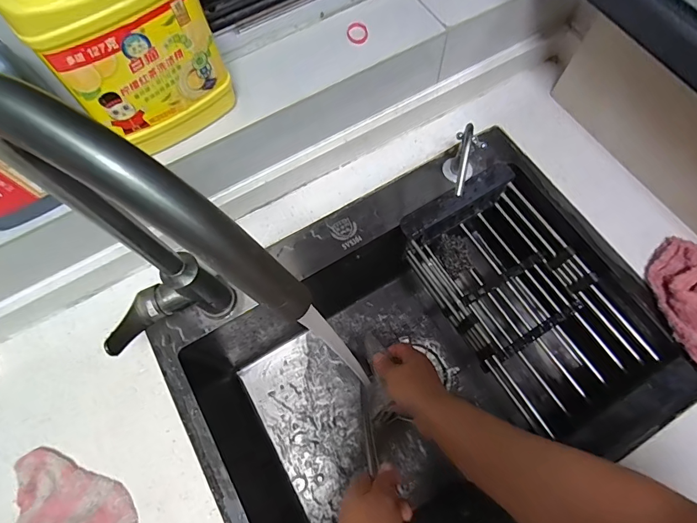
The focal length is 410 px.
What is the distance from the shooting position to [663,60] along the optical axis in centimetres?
43.7

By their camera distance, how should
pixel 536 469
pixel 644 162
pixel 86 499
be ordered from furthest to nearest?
1. pixel 644 162
2. pixel 86 499
3. pixel 536 469

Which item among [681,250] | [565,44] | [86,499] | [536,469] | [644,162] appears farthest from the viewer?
[565,44]

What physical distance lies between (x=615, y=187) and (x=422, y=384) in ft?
1.370

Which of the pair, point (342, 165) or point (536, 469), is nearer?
point (536, 469)

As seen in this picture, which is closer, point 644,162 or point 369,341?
point 369,341

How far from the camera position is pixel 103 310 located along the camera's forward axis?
540 millimetres

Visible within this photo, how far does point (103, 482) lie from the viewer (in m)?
0.452

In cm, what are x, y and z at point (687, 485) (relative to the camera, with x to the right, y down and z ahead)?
(36.4, 24.0, 43.9)

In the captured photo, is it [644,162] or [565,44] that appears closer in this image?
[644,162]

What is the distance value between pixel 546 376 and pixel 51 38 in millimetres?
662

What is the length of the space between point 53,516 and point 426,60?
0.702m

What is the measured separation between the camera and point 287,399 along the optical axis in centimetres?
68.5

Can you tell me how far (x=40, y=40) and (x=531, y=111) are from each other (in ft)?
2.035

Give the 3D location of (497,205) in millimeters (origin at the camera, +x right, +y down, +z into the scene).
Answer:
(245, -92, 672)

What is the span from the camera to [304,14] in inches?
21.16

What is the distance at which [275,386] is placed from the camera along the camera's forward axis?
693mm

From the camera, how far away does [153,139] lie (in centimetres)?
45.2

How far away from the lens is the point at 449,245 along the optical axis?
631 mm

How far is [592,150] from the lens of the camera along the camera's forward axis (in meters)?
0.620

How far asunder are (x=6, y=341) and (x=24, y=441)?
5.24 inches

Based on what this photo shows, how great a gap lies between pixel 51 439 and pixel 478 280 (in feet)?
1.944

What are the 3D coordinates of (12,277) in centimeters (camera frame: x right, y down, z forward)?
(-47.9, 2.2, 58.2)
